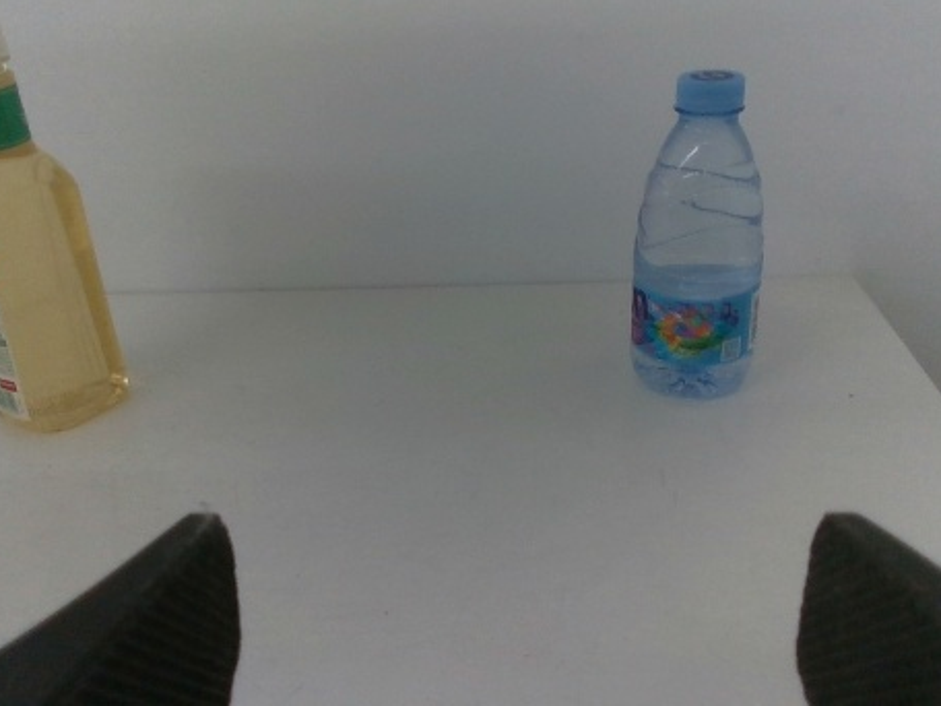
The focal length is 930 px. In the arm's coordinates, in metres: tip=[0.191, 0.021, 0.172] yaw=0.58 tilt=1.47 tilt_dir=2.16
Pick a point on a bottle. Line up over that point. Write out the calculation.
Bottle: at (5, 211)
Spot straight below the gripper: below the image
Gap right in the image ~ -0.231 m
Gap up in the image ~ 0.331 m
Image right, in the arm's axes = (cos(yaw), sin(yaw)) = (cos(0.58), sin(0.58)) = (0.836, 0.548)
Image up, in the arm's axes = (-sin(yaw), cos(yaw)) = (-0.548, 0.836)
Move = gap right * image right + gap up * image up = -0.231 * (0.836, 0.548) + 0.331 * (-0.548, 0.836) = (-0.375, 0.150) m
Goal = tip + move = (0.191, 0.021) + (-0.375, 0.150) = (-0.184, 0.171) m
Distance to move = sqrt((-0.375)**2 + 0.150**2) = 0.404 m
Lined up to begin with (within 0.02 m)? 0.404 >= 0.02, so no
